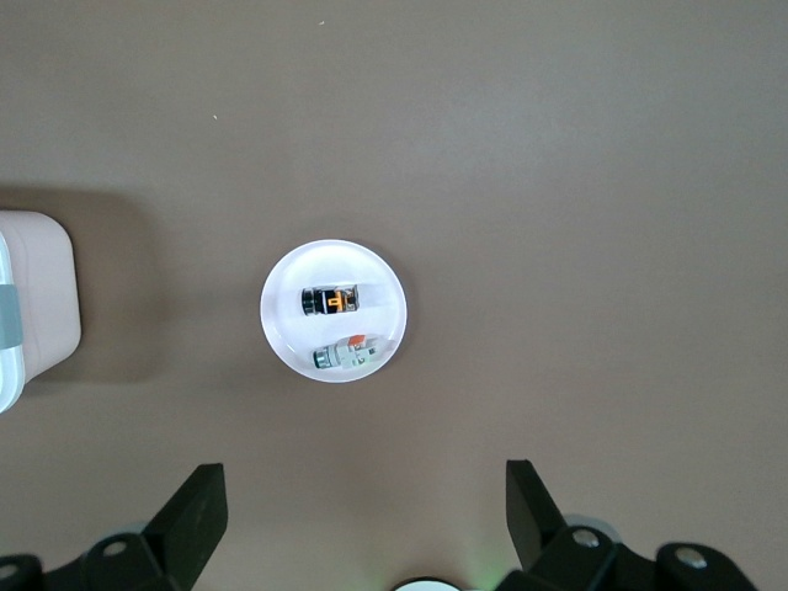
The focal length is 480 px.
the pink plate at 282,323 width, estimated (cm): 18.6
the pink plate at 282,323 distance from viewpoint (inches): 24.2
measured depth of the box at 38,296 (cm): 52.3
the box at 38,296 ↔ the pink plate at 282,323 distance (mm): 268
